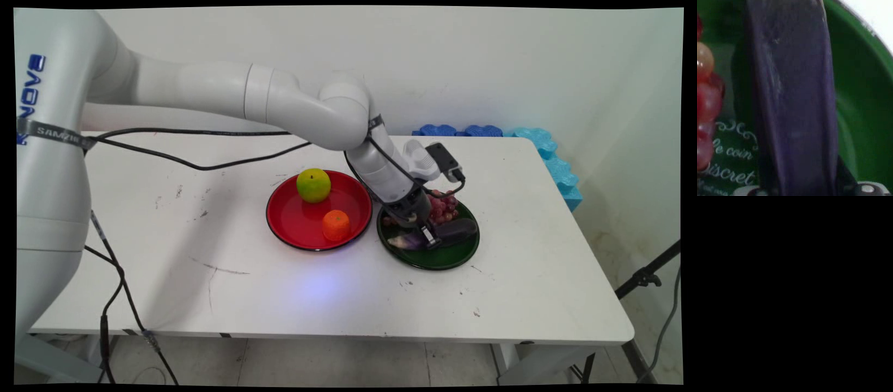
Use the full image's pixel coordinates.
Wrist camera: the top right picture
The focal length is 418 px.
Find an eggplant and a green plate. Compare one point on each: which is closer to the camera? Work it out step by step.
Eggplant: at (796, 104), depth ≈ 17.4 cm
Green plate: at (878, 125), depth ≈ 23.1 cm
Comparison: 17.4 < 23.1
Answer: eggplant
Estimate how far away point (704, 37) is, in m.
0.241
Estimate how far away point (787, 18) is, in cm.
17.6
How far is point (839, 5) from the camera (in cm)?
22.8
